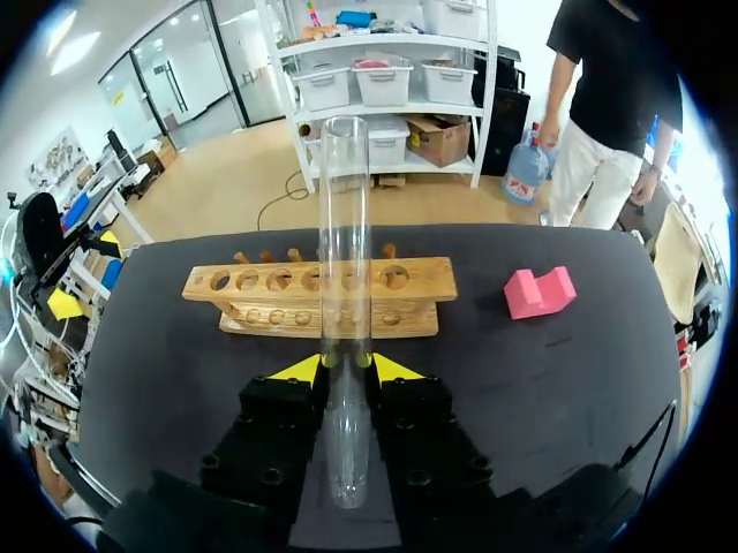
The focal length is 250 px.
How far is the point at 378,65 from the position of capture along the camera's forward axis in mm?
856

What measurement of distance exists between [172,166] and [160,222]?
4.978 ft

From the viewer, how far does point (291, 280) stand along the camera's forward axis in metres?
0.198

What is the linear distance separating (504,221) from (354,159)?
1.535 metres

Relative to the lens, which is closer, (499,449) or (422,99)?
(499,449)

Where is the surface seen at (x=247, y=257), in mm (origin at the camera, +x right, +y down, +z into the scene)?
(-151, -16, 321)

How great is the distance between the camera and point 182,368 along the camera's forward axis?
0.753ft

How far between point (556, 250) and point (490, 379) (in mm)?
226

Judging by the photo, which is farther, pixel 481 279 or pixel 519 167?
pixel 519 167

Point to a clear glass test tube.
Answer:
[344,230]

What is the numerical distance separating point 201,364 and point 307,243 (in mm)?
211

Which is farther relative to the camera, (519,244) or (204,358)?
(519,244)

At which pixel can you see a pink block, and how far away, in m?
(539, 292), 0.202 m

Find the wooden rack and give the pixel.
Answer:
(317, 296)

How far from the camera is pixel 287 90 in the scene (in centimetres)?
103.3

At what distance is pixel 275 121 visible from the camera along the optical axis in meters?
2.729

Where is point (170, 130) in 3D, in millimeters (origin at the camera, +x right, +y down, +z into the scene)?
(-3362, -2520, 2948)

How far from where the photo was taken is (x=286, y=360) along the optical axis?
9.19 inches

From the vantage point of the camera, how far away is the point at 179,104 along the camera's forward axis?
8.902 ft

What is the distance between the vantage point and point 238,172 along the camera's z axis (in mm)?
2024
